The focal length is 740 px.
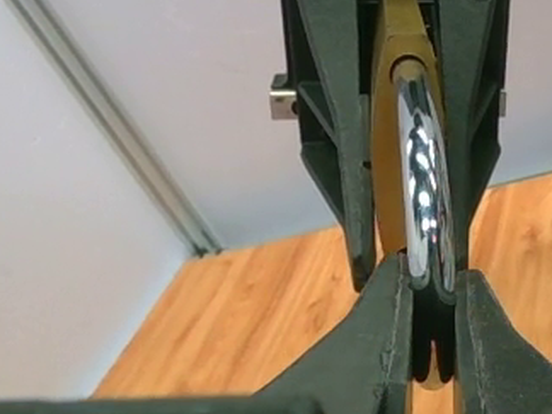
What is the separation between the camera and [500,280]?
645 millimetres

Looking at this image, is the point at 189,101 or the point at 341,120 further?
the point at 189,101

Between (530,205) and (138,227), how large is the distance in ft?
1.732

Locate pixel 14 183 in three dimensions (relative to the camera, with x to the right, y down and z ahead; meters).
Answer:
(-0.280, -0.027, 0.892)

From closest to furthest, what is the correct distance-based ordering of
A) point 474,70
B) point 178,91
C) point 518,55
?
point 474,70 < point 518,55 < point 178,91

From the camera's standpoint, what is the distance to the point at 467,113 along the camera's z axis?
18.4 centimetres

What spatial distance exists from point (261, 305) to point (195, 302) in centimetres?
11.8

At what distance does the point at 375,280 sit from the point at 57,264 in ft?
2.705

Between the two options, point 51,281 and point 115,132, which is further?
point 115,132

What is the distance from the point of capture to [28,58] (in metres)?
0.946

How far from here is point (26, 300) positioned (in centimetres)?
86.7

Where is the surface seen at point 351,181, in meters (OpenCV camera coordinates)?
(0.019, -0.006, 0.183)

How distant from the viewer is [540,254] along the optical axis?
2.112ft

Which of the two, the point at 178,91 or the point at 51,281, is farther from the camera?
the point at 178,91

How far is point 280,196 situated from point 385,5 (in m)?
0.833

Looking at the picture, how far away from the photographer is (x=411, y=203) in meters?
0.132

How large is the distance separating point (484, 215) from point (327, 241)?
20.7 cm

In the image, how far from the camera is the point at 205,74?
929 mm

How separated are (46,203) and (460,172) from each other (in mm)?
795

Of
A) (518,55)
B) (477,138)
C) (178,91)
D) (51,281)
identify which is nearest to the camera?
(477,138)

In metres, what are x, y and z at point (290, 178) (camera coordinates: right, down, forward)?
(0.023, -0.038, 0.984)

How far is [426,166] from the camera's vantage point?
133 millimetres

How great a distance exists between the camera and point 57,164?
94.3 centimetres
